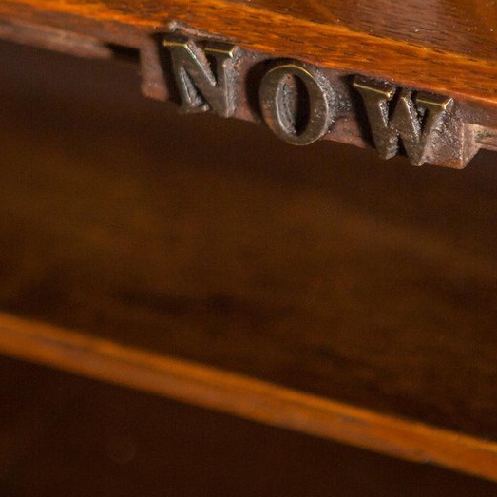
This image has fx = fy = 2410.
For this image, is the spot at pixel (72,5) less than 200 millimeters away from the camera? no
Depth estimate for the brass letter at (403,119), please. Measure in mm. Roughly 355 millimeters.
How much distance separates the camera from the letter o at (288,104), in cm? Looks like 36.7 centimeters.
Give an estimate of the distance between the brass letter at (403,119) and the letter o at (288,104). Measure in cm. Approximately 2.1 centimeters.
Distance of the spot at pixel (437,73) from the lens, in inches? 13.9 inches.
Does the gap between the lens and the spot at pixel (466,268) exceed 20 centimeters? yes
